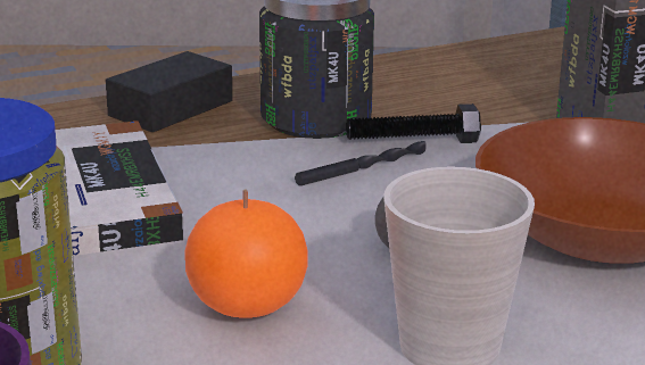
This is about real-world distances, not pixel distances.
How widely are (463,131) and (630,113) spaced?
0.12 meters

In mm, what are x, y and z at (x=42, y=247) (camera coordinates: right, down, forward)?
(-127, 29, 573)

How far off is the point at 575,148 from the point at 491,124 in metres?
0.12

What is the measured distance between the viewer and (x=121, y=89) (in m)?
0.92

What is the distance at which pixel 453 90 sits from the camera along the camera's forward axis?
1.00m

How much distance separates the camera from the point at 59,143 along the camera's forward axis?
0.85 meters

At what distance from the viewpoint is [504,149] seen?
2.635ft

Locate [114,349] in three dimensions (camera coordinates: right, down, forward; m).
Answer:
(-0.108, 0.087, 0.654)

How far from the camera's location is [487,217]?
65.3 cm

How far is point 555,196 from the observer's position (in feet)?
2.65

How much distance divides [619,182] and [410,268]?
0.26 m

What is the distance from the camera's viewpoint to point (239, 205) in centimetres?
67.0

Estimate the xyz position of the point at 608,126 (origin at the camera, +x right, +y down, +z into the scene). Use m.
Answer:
(0.192, -0.037, 0.828)

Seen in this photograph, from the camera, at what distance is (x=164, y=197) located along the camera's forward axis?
0.78 metres

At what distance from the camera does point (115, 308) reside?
0.69 metres
